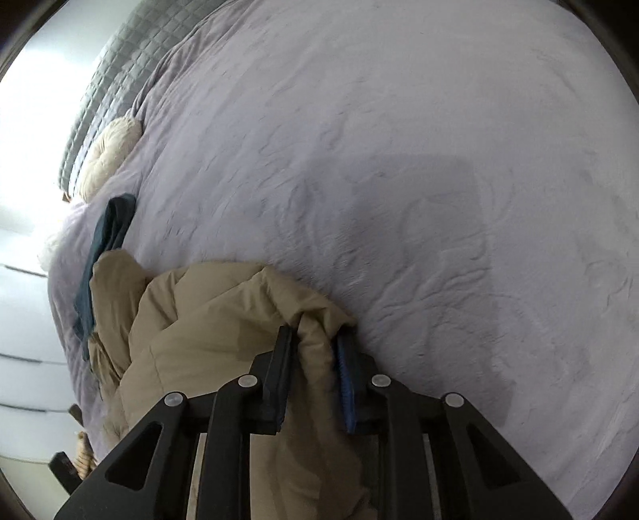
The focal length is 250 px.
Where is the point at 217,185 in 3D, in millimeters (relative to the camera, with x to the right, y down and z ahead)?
(-85, -78, 195)

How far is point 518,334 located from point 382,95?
149 mm

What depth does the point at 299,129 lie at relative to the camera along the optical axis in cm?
15.3

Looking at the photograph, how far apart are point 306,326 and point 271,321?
1.8 centimetres

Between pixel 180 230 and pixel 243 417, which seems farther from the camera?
pixel 180 230

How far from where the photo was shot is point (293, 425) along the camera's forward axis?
0.278 feet

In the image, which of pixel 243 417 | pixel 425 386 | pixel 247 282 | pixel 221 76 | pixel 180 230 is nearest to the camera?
pixel 243 417

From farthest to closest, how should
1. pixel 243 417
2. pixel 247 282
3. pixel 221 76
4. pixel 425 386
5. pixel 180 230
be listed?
pixel 221 76
pixel 180 230
pixel 247 282
pixel 425 386
pixel 243 417

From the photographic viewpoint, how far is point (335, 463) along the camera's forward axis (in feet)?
0.257

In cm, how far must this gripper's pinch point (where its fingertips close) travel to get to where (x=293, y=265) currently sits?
4.2

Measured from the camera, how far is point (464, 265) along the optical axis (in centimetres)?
8.5

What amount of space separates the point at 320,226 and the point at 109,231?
40.9 centimetres

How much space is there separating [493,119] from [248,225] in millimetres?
164

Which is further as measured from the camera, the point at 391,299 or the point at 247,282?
the point at 247,282

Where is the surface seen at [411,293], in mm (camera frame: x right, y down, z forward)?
(40, 8, 95)

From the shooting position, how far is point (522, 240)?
0.242 ft

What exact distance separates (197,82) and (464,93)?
56.9 centimetres

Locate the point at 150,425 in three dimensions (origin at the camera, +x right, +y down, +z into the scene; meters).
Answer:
(-0.049, 0.046, 0.051)

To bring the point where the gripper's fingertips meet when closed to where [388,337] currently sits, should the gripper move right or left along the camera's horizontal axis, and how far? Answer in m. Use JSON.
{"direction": "right", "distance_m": 0.030}

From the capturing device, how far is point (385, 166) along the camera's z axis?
0.112 metres

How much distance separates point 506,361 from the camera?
0.224 ft

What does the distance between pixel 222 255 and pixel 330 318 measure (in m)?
0.103

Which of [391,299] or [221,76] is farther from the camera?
[221,76]

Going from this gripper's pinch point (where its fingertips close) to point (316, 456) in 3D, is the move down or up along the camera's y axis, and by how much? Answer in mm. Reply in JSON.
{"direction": "down", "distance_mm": 37}

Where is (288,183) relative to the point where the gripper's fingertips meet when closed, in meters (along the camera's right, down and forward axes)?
(-0.017, -0.093, 0.017)

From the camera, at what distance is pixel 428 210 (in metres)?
0.097

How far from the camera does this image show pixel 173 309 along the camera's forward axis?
0.540 ft
